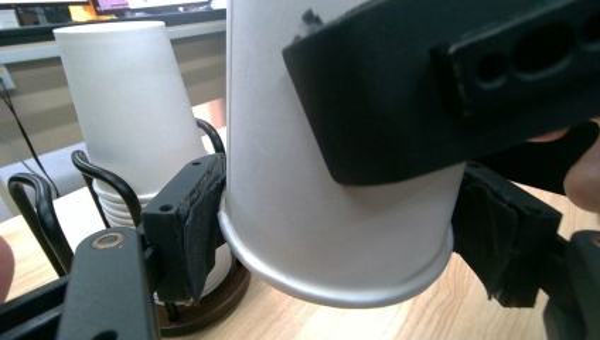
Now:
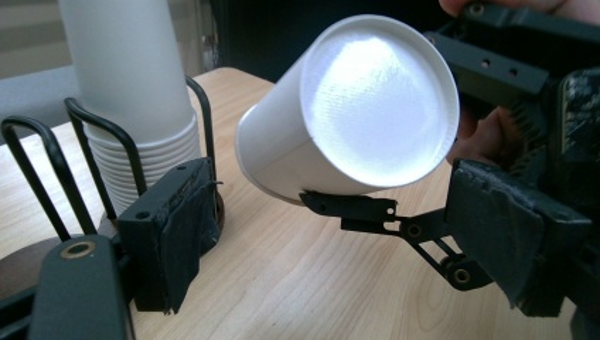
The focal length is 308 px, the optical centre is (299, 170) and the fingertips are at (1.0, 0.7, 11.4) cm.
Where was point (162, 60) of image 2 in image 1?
[164, 102]
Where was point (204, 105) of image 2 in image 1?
[217, 147]
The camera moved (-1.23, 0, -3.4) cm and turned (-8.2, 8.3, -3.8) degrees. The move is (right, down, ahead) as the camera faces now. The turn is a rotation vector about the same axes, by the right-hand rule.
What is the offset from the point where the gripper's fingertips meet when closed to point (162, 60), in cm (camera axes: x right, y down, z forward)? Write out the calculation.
In image 1: (164, 102)
Lens distortion: small
Without the rotation = (164, 102) rotated by (8.2, -8.3, 3.8) degrees = (106, 34)
Disparity in x = 106 - 162 = -56 px
Pixels from centre = 106 - 299 = -193 px
Depth = (focal length · move right - pixels from centre · move ahead) / disparity = (308 · (-1.23) - (-193) · (-3.4)) / (-56) = (-378.84 - 656.2) / (-56) = -1035.04 / (-56) = 18.5 cm
Right of the camera = (x - centre x) · depth / focal length = (162 - 299) · 18.5 / 308 = -8.2 cm
Down from the camera = (y - centre y) · depth / focal length = (60 - 170) · 18.5 / 308 = -6.6 cm
Offset = (right, down, depth) - fingertips = (-8.2, -6.6, 18.5) - (1.0, 0.7, 11.4) = (-9.2, -7.3, 7.1) cm
Between the fingers? no
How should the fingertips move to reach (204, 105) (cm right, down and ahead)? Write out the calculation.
In image 1: (217, 147)
Lens distortion: small
Without the rotation = (217, 147) rotated by (8.2, -8.3, 3.8) degrees = (168, 92)
Disparity in x = 168 - 204 = -36 px
Pixels from centre = 168 - 299 = -131 px
Depth = (focal length · move right - pixels from centre · move ahead) / disparity = (308 · (-1.23) - (-131) · (-3.4)) / (-36) = (-378.84 - 445.4) / (-36) = -824.24 / (-36) = 22.9 cm
Right of the camera = (x - centre x) · depth / focal length = (204 - 299) · 22.9 / 308 = -7.1 cm
Down from the camera = (y - centre y) · depth / focal length = (105 - 170) · 22.9 / 308 = -4.8 cm
Offset = (right, down, depth) - fingertips = (-7.1, -4.8, 22.9) - (1.0, 0.7, 11.4) = (-8.1, -5.5, 11.5) cm
Between the fingers? no
